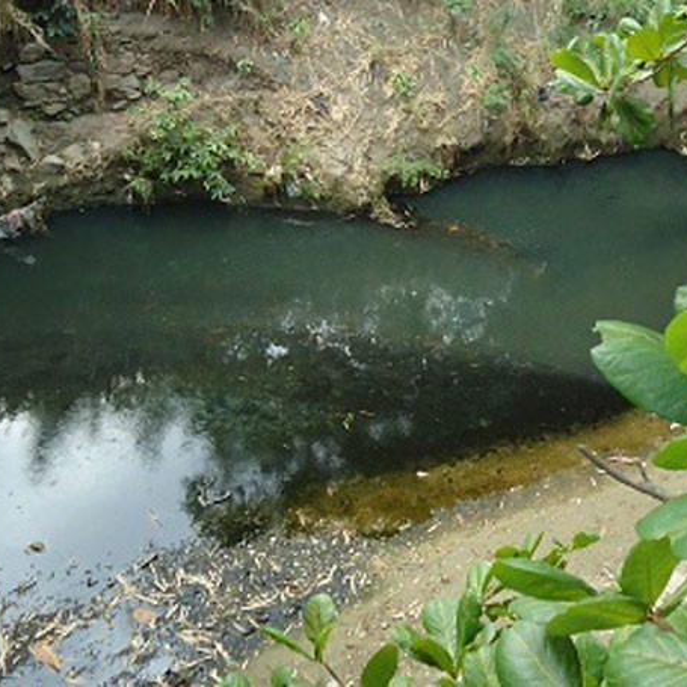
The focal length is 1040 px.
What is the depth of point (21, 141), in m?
6.840
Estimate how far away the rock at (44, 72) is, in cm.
700.4
